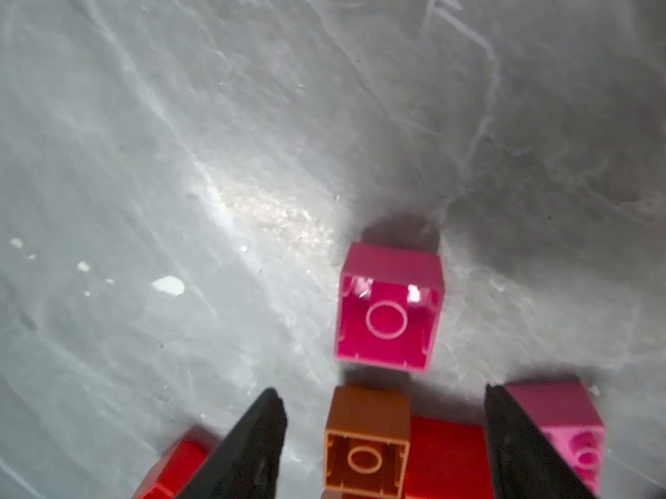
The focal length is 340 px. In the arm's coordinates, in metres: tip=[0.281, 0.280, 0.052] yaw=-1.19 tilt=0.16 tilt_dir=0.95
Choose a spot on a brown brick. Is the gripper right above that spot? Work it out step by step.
Brown brick: at (367, 444)
Where the gripper would land: (390, 360)
Offset right in the picture: about -0.008 m
Offset up in the picture: about -0.042 m
Picture right, in the arm's axes = (cos(yaw), sin(yaw)) = (cos(-1.19), sin(-1.19)) = (0.372, -0.928)
Picture up, in the arm's axes = (-sin(yaw), cos(yaw)) = (0.928, 0.372)
Move = offset right * picture right + offset up * picture up = -0.008 * (0.372, -0.928) + (-0.042) * (0.928, 0.372) = (-0.042, -0.008) m
Target = tip + move = (0.281, 0.280) + (-0.042, -0.008) = (0.239, 0.272) m
Length of the move = sqrt((-0.042)^2 + (-0.008)^2) = 0.043 m
Lined up (within 0.02 m)? 0.043 >= 0.02, so no
